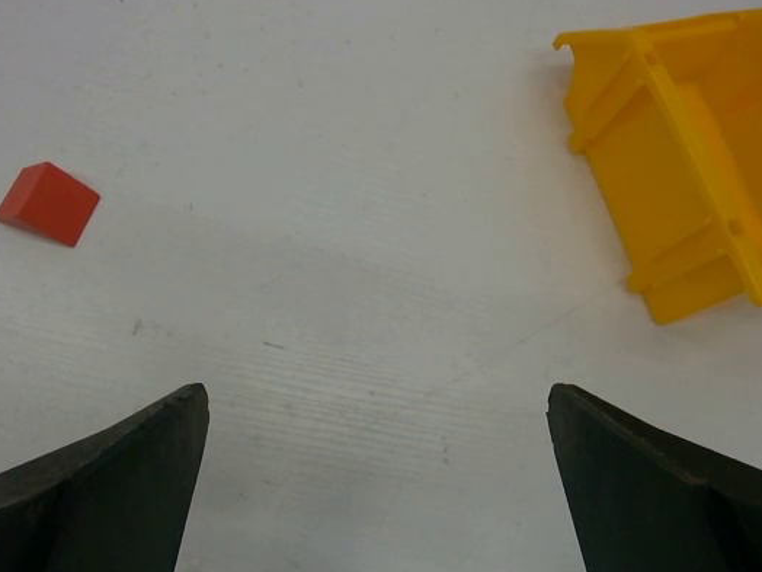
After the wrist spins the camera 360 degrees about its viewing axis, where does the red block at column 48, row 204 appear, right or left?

Left

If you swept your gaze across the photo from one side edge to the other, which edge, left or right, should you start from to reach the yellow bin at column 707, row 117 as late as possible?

Left

